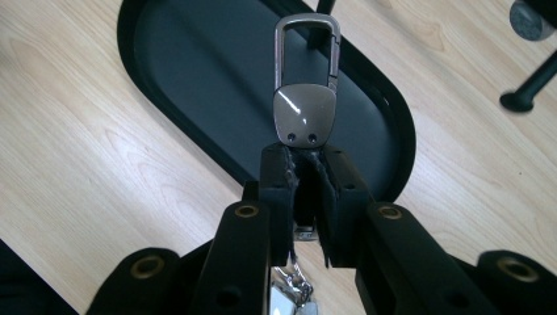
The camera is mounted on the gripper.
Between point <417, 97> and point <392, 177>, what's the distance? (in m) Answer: 0.084
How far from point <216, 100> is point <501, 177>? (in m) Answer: 0.289
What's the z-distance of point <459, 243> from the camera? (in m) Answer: 0.275
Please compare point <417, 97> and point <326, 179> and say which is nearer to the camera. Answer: point <326, 179>
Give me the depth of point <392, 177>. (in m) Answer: 0.271
